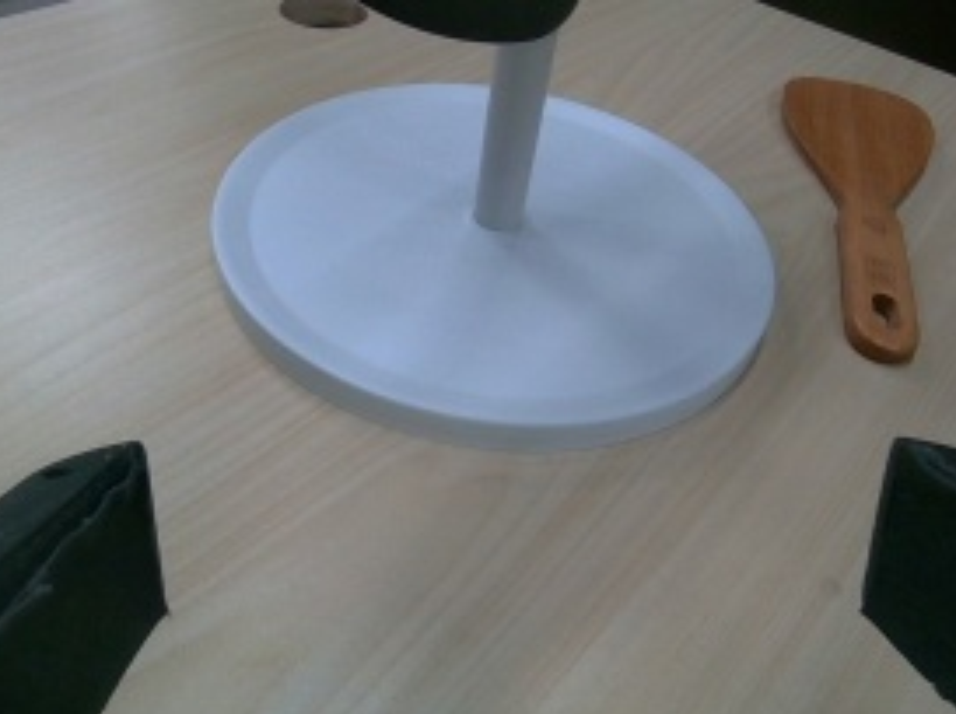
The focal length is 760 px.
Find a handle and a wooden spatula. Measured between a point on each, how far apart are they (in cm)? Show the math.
Handle: at (877, 306), depth ~ 28.2 cm
Wooden spatula: at (863, 131), depth ~ 36.6 cm
Difference across the image ~ 10.7 cm
Depth difference = 36.6 - 28.2 = 8.4 cm
Total distance = sqrt(difference across the image**2 + depth difference**2) = sqrt(10.7**2 + 8.4**2) = 13.6 cm
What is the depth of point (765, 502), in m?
0.221
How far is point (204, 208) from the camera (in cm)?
28.5
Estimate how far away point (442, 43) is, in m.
0.399
